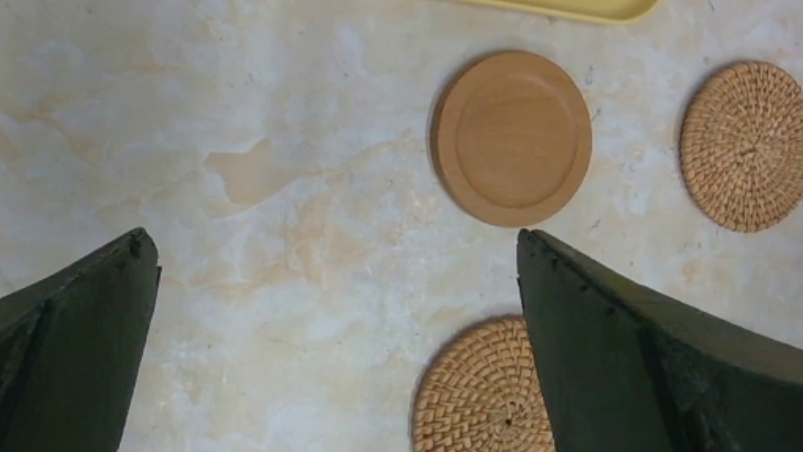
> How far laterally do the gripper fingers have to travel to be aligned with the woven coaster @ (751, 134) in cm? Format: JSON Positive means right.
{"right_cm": 24.0}
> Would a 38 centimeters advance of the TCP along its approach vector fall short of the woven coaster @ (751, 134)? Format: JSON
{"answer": false}
